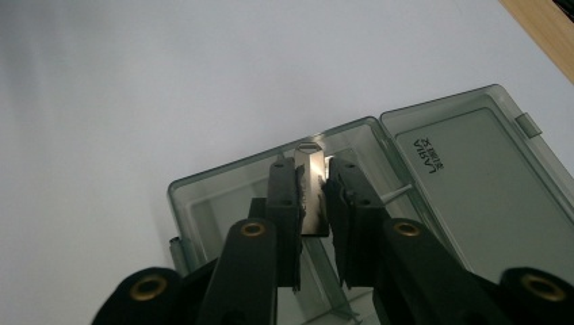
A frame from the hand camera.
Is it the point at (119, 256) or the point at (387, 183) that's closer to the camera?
The point at (119, 256)

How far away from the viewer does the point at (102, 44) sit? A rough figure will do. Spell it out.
Twenty-three centimetres

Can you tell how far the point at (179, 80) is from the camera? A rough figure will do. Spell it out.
Twenty-two centimetres

